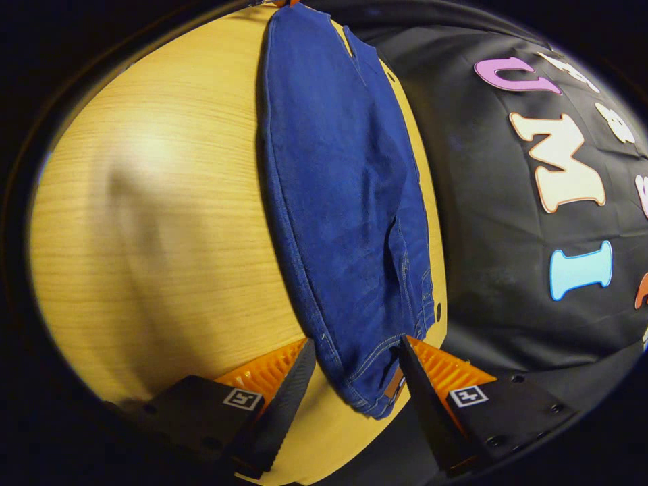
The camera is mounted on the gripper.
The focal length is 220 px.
The depth of the point at [265, 266] is 11.5 cm.
The distance from the camera to the point at [463, 347] is 54.9 cm.
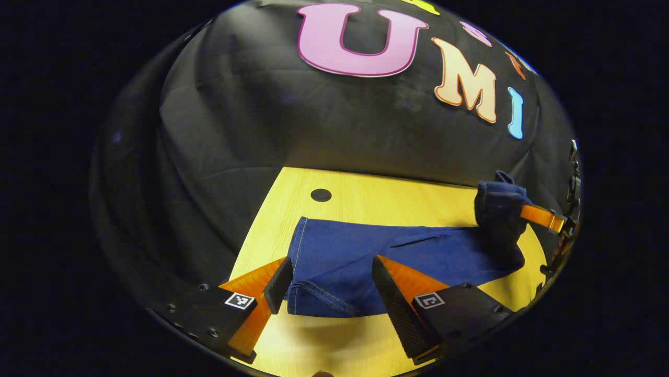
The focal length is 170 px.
The depth of the point at [253, 110] is 38.5 cm.
The distance from the camera to the point at [387, 199] is 45.9 cm.
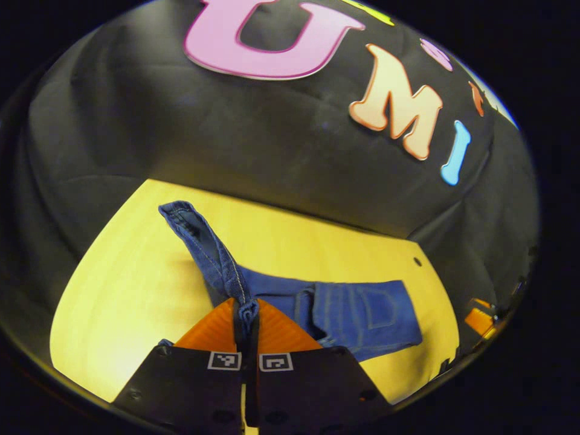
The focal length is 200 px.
The depth of the point at [243, 233] is 41.6 cm.
The distance from the camera to the point at [218, 214] is 42.9 cm.
